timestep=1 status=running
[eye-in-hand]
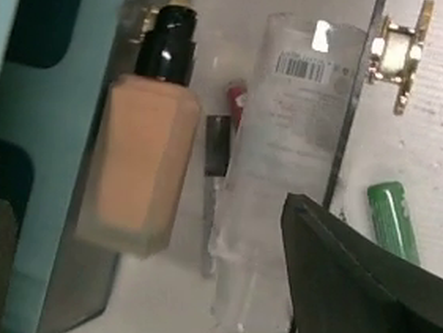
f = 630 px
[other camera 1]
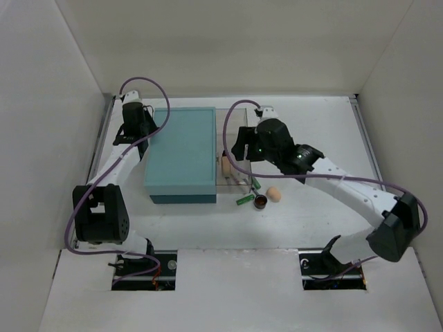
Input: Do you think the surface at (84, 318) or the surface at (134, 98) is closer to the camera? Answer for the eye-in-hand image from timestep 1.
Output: Should be the surface at (134, 98).
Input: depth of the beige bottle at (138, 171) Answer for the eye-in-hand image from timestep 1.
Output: The camera is 0.250m from the beige bottle at (138, 171).
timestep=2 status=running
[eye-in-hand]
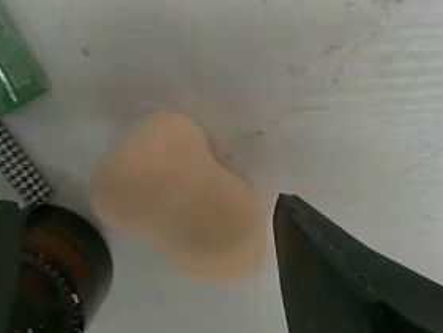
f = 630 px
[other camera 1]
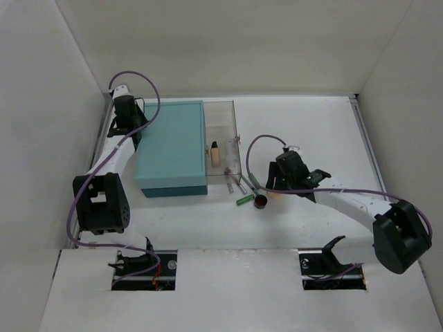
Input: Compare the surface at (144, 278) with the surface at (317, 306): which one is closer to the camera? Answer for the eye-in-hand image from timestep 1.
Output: I'd say the surface at (317, 306).
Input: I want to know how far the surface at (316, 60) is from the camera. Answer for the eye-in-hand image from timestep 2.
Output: That's 0.183m.
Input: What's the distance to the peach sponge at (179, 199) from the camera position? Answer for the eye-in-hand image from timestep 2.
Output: Approximately 0.187m.
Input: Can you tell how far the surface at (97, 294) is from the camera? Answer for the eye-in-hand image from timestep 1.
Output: Somewhere near 0.344m.
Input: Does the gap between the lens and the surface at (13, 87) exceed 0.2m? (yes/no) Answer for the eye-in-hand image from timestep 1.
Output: Yes.
